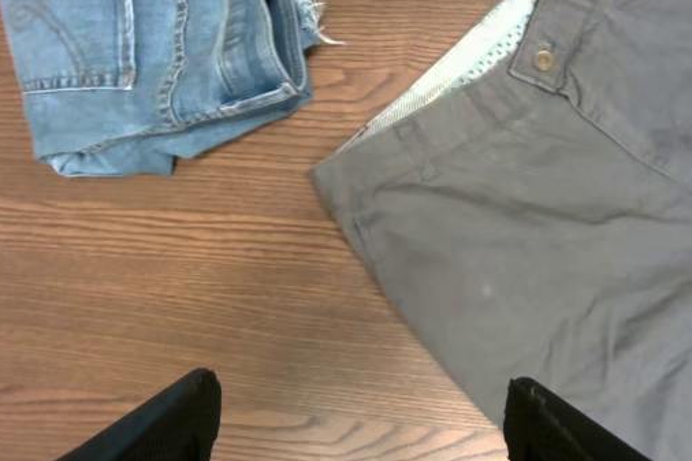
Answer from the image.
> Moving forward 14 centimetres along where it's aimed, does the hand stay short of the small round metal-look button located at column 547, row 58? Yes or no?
Yes
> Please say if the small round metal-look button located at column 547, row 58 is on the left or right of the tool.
right
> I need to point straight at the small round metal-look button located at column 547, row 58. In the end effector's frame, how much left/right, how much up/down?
14.3 centimetres right, 4.5 centimetres up
